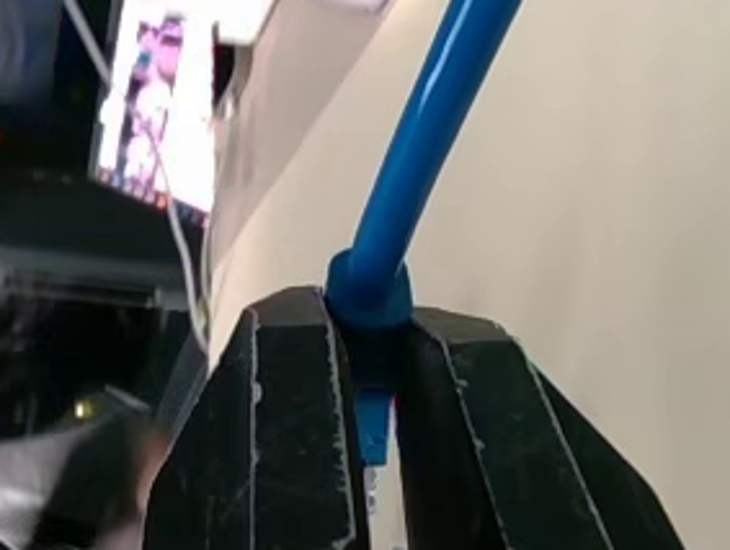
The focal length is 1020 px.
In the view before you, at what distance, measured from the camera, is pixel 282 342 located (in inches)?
3.14

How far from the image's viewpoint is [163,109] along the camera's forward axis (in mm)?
914

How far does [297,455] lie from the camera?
2.70 inches

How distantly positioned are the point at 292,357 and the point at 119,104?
890 mm

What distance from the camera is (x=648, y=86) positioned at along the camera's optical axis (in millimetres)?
259

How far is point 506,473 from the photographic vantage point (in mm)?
71

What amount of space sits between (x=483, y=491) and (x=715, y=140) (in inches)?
7.22

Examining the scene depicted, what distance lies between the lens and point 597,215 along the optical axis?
272 millimetres

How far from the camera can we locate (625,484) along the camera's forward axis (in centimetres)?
7.3

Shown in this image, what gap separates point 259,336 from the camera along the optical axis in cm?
8.1

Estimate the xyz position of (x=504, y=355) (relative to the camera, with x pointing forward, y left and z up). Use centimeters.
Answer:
(8.5, -1.1, -0.7)

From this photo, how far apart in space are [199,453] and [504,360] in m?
0.027

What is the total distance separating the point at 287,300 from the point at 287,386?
0.61 inches

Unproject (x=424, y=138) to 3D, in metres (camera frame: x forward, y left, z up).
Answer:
(0.084, -0.005, 0.011)

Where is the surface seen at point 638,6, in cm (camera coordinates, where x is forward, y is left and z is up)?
(26.7, -6.9, 6.8)

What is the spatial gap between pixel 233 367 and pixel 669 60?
202mm

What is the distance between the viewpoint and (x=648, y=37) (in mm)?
262
